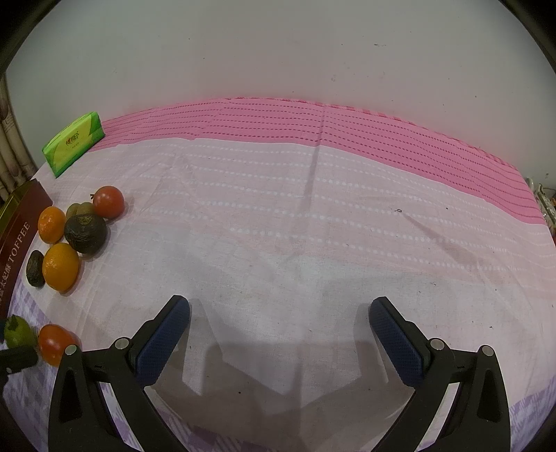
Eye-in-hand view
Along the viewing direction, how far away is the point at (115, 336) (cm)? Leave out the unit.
9.5

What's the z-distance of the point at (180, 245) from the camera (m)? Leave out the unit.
0.137

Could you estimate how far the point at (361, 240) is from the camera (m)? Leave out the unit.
0.139

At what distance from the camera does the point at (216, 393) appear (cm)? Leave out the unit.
8.4

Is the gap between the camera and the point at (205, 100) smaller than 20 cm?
No

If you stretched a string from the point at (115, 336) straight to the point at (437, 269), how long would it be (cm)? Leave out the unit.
22.5

